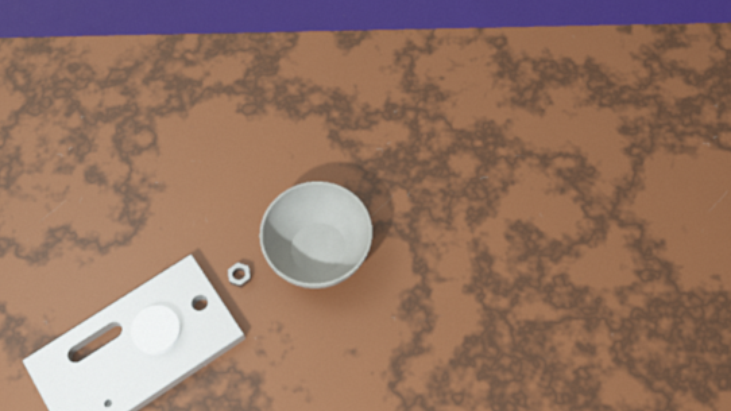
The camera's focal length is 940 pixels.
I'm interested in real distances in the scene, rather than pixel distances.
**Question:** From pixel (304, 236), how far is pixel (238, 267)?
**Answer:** about 58 mm

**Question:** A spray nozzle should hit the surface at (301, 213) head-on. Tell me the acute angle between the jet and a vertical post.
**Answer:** about 47°

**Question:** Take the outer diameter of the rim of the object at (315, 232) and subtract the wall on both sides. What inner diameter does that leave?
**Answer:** about 83 mm

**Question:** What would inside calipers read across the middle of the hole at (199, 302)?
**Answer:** about 14 mm

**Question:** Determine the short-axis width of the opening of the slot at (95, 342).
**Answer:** about 14 mm

